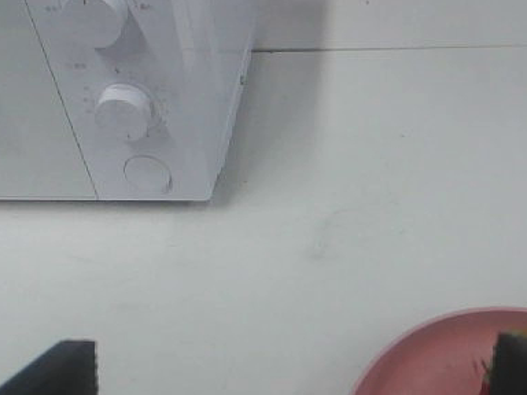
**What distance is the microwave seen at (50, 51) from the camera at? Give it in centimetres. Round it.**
around 45 cm

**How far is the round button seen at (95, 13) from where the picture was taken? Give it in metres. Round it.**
around 0.41 m

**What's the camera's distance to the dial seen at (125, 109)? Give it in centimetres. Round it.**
around 46 cm

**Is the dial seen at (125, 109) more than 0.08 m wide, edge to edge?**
nope

